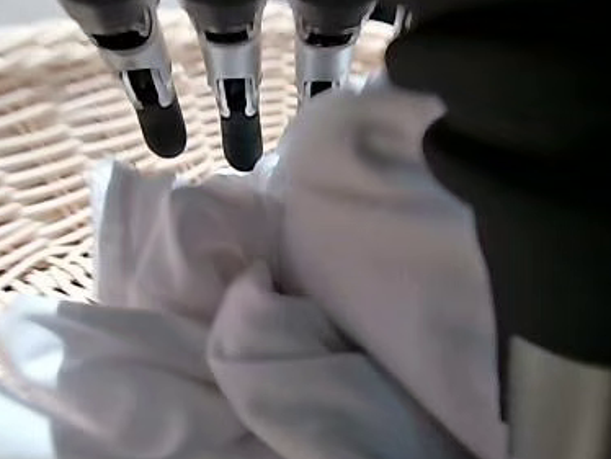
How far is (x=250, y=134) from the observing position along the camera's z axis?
16.7 centimetres

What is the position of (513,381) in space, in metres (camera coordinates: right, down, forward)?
(0.028, 0.021, 0.071)

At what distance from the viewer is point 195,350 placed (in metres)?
0.146

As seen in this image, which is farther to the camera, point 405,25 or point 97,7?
point 97,7

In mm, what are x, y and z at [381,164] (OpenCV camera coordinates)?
(18, -15, 129)

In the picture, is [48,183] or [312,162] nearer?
[312,162]

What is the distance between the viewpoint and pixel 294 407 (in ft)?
0.403

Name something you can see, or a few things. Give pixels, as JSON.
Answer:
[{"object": "bunched white cloth", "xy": [255, 415]}]

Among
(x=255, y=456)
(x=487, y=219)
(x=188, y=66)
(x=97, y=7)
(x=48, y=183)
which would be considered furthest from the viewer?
(x=188, y=66)

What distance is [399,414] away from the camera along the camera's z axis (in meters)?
0.124

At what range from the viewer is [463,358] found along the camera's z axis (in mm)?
117

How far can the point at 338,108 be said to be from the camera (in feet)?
0.453

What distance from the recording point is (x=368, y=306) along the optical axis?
13.4 centimetres

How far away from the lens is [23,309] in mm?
163

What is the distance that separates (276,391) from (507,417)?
2.45 inches

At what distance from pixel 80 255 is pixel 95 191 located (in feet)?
0.145

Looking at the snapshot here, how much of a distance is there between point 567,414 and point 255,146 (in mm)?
126

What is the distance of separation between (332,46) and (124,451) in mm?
120
